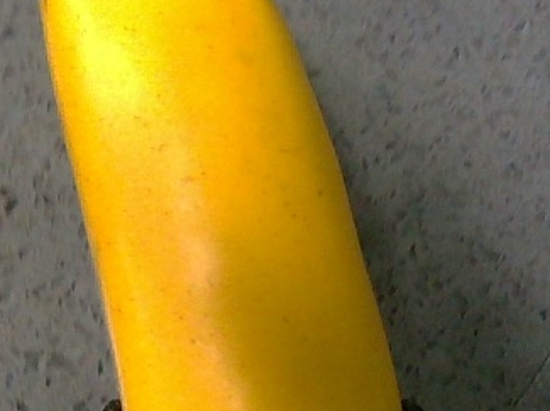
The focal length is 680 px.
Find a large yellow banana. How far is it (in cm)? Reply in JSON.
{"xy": [261, 400], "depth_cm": 7.4}
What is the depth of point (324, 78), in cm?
13.8
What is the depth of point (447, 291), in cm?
13.3
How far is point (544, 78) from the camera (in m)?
0.14
